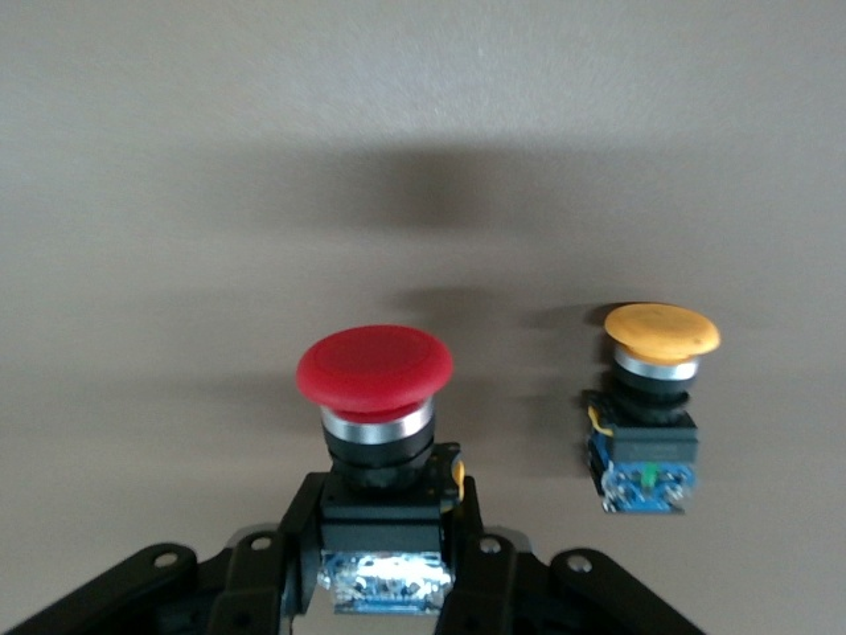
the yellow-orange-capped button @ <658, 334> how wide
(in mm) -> Around 38 mm.
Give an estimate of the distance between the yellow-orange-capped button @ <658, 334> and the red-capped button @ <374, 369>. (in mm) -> Around 114 mm.
